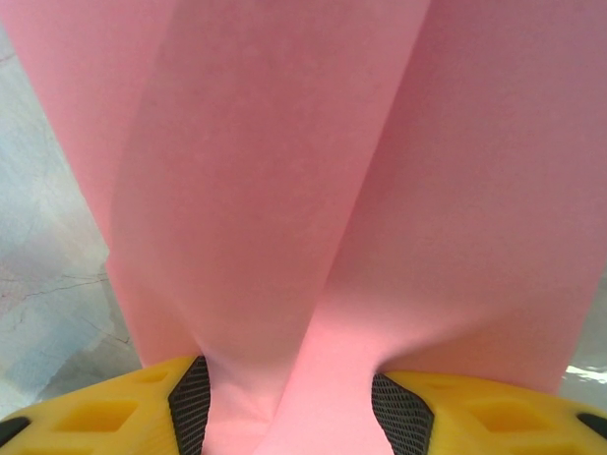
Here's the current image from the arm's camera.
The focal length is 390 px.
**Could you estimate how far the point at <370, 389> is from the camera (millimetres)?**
82 millimeters

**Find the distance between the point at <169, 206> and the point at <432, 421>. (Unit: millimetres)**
58 millimeters

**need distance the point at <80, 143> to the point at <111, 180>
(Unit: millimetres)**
8 millimeters

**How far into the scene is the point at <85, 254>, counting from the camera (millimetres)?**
80 millimeters

